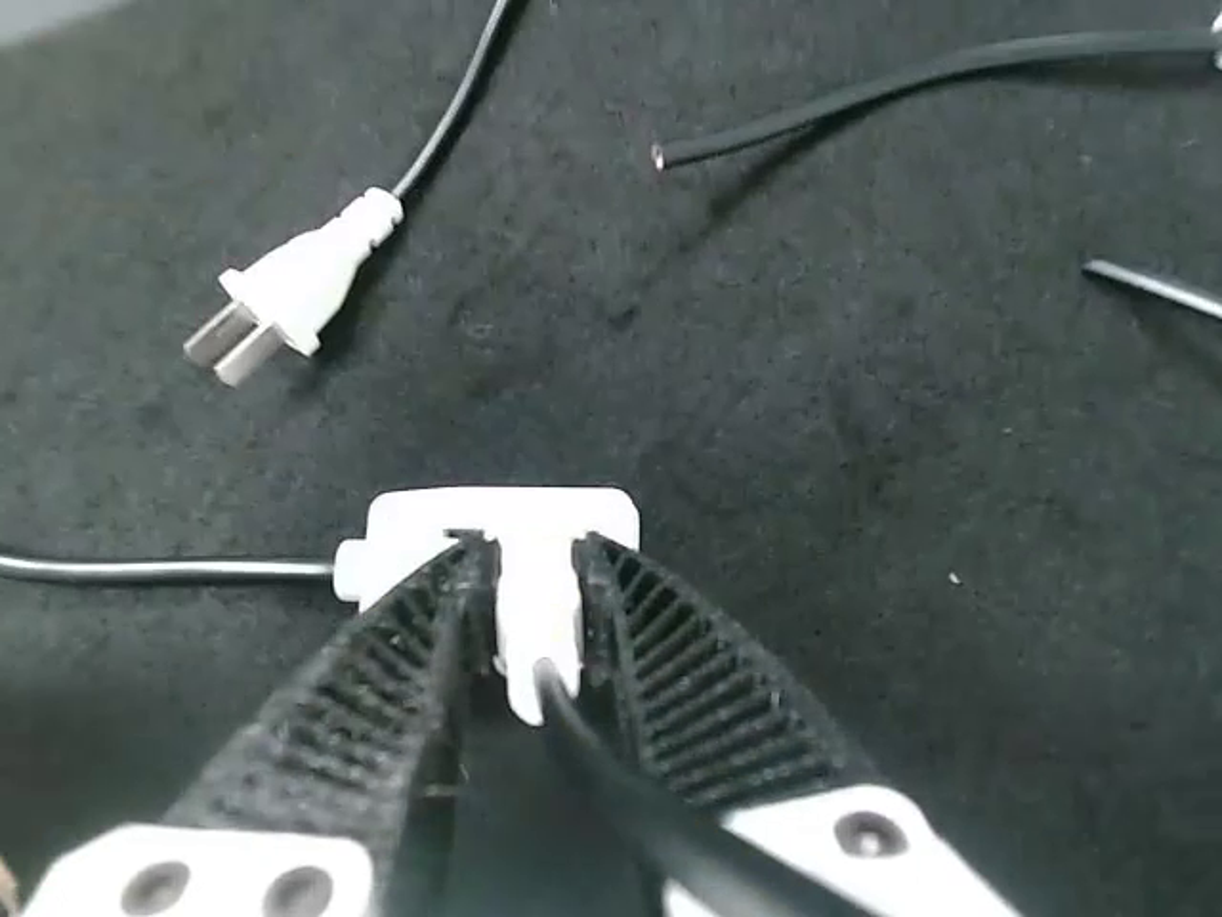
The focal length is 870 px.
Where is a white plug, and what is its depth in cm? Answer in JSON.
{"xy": [281, 300], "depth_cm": 17.3}
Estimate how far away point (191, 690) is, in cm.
16.7
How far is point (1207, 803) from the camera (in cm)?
14.9
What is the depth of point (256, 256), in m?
0.191
